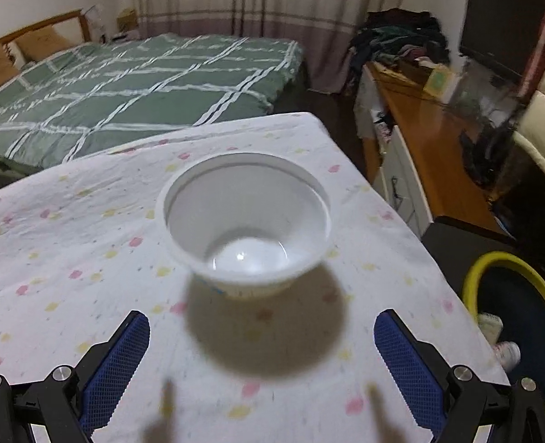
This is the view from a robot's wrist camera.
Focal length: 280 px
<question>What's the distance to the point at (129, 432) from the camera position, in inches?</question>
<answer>3.6 in</answer>
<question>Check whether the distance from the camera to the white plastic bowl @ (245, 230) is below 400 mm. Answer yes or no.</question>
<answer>yes</answer>
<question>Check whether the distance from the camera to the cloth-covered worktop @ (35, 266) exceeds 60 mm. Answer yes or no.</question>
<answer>yes</answer>
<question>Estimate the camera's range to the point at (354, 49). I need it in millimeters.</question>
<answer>1760 mm</answer>
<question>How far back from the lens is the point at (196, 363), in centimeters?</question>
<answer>12.4 cm</answer>
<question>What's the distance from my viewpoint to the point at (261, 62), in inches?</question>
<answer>44.0 in</answer>
